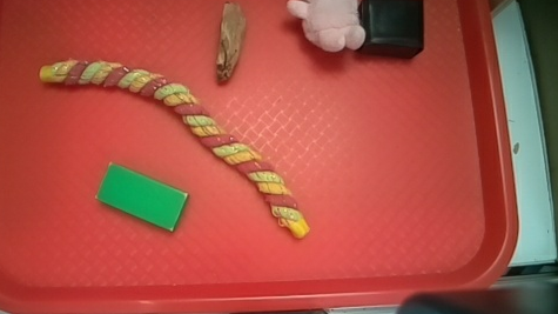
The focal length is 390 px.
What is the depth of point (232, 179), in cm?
28.7
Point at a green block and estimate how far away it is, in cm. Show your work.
Position in the image: (141, 198)
Opposite edges: (102, 180), (181, 214)
Apparent span = sqrt((181 - 102)**2 + (214 - 180)**2) = 86 px
Actual span ~ 6.1 cm
Depth = focal length * actual span / apparent span = 390 * 6.1 / 86 = 27.7 cm
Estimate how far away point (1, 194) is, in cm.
28.6
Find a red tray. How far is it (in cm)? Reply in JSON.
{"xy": [243, 285], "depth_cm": 27.8}
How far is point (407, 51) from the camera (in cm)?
28.6
